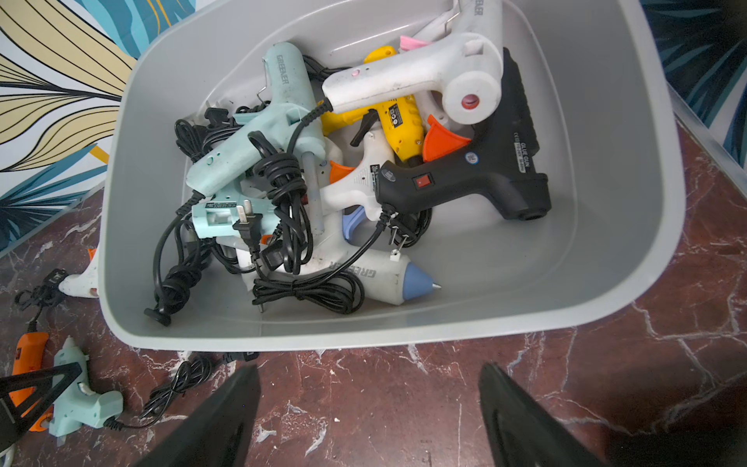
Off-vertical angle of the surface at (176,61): 13 degrees
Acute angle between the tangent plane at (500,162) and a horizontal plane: 21 degrees
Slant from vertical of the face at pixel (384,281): 75 degrees
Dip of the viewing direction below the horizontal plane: 71 degrees
